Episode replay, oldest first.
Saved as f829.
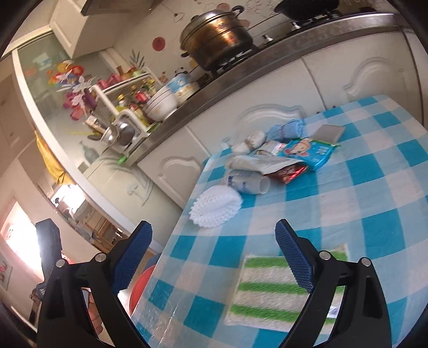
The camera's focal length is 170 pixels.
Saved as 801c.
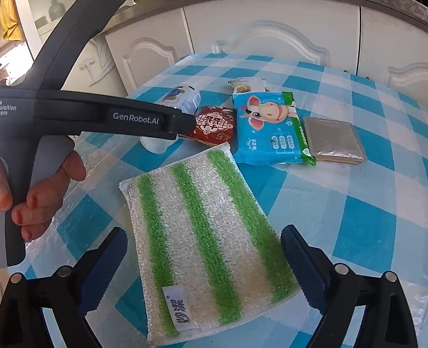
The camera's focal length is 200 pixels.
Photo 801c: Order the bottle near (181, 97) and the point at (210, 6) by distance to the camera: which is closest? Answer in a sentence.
The nearer one is the bottle near (181, 97).
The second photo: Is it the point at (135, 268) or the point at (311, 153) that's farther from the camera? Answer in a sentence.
My answer is the point at (311, 153).
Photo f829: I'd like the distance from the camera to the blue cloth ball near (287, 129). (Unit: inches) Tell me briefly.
About 12.7 in from the camera.
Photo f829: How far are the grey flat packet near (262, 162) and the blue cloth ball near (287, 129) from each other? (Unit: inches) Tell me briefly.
Best guess: 4.7 in.
